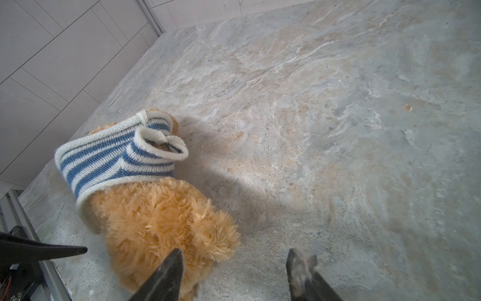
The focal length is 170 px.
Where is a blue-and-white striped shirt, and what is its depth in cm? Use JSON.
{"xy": [117, 156], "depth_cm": 17.8}
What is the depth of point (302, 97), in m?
0.278
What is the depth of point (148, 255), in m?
0.144
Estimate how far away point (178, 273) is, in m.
0.086
